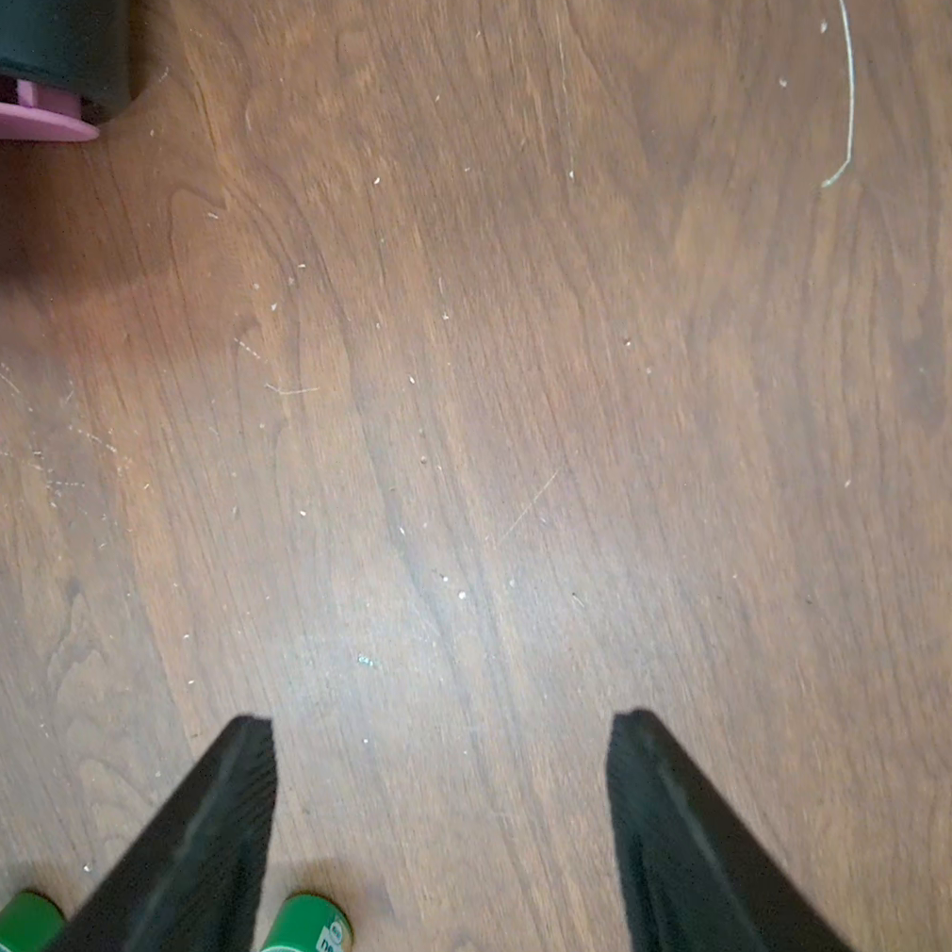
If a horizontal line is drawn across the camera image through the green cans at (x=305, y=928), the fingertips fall above it.
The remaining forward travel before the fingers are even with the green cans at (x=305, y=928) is 7.0 cm.
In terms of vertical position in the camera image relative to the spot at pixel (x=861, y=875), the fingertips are further up.
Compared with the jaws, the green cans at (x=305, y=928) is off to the left.
